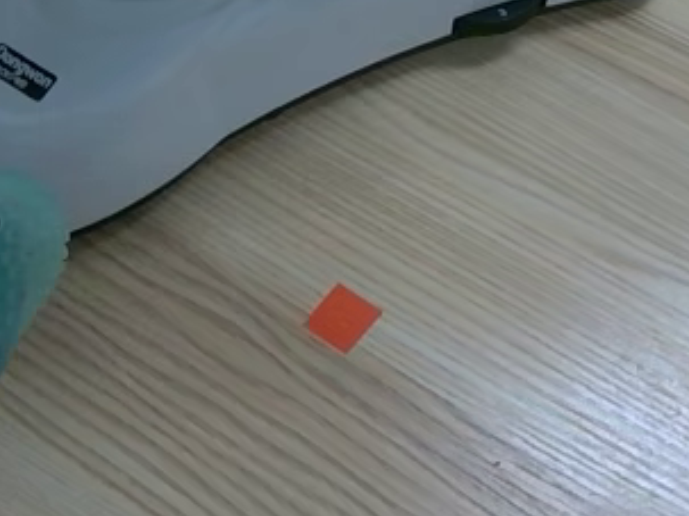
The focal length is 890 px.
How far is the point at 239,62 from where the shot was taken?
300 millimetres

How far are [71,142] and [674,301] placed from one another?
209 mm

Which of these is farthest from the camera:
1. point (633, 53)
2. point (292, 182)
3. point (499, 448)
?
point (633, 53)

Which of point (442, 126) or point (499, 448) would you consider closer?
point (499, 448)

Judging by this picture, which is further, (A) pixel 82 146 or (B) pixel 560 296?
(B) pixel 560 296

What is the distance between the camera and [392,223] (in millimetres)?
325

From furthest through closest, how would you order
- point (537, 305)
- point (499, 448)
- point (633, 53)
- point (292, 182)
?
1. point (633, 53)
2. point (292, 182)
3. point (537, 305)
4. point (499, 448)

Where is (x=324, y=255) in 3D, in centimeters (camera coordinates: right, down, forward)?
(-0.6, -0.1, 31.9)

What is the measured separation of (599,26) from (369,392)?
19.0cm

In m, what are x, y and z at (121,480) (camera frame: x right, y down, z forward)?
(-0.066, 0.067, 0.284)

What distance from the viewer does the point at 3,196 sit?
108mm

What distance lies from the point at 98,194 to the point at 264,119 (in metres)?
0.073

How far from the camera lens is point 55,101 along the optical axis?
11.18 inches

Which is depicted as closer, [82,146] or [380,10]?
[82,146]

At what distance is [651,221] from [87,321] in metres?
0.203

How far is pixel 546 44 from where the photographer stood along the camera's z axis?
0.365 meters

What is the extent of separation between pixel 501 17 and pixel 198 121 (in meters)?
0.127

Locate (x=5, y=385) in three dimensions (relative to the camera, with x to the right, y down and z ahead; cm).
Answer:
(-10.6, 4.0, 29.9)

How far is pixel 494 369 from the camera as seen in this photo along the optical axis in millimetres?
299

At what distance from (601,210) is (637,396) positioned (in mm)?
73

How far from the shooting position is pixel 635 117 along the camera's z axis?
0.347m

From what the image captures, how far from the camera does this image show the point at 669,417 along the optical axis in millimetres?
289

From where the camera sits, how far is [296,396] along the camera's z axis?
29.5cm
